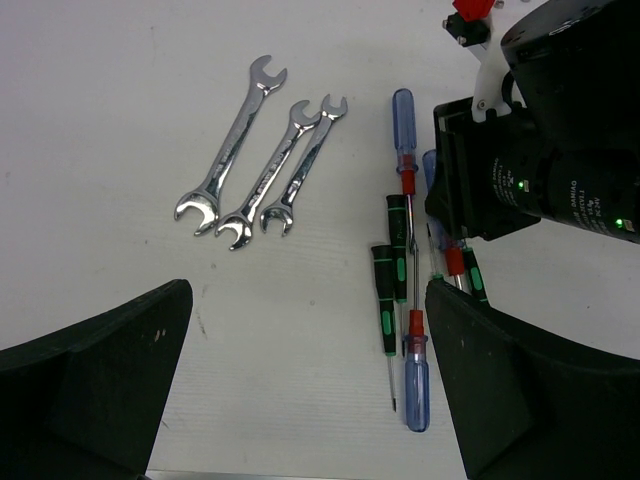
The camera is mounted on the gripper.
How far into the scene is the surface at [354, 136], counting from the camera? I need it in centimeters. About 37.4 centimeters.
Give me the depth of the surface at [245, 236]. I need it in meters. Roughly 0.346 meters from the viewpoint.
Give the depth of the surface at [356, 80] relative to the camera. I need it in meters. The surface at [356, 80] sits about 0.383 meters away.
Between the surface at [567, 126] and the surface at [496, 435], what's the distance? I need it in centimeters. 14.2 centimeters
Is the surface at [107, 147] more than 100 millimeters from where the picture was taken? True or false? true
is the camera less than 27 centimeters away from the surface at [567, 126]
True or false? true
